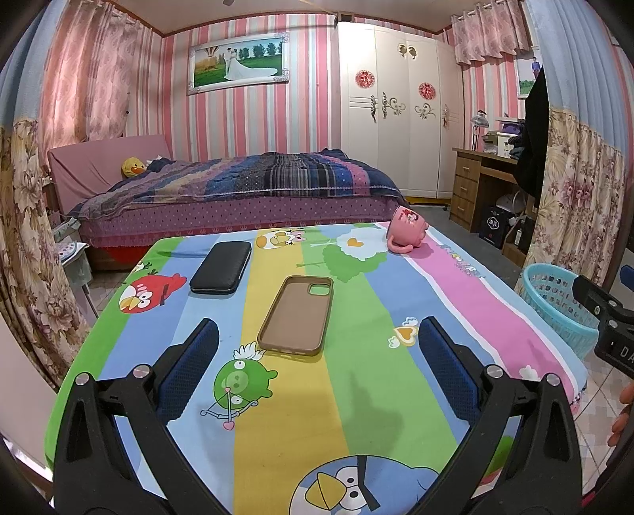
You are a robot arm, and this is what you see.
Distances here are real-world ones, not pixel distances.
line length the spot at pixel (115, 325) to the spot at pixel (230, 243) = 0.277 meters
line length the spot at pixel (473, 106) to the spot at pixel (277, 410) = 3.282 meters
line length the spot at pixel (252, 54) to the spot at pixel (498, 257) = 3.436 meters
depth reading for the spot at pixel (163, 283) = 0.371 meters
